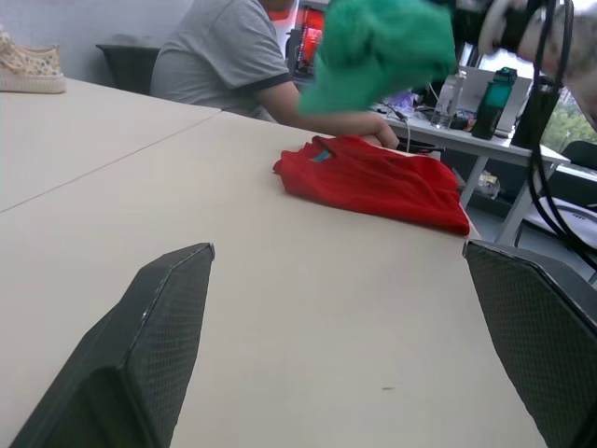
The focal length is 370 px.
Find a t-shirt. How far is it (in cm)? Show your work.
Pixel: (222, 56)
Edges: (167, 40), (285, 65)
Apparent size = sqrt((285 - 167)^2 + (65 - 40)^2) = 121 px
Actual size: about 30.8 cm
Depth = focal length * actual size / apparent size = 370 * 30.8 / 121 = 94.2 cm
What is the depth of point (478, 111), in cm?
124.2
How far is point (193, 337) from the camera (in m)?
0.083
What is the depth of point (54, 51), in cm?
56.7
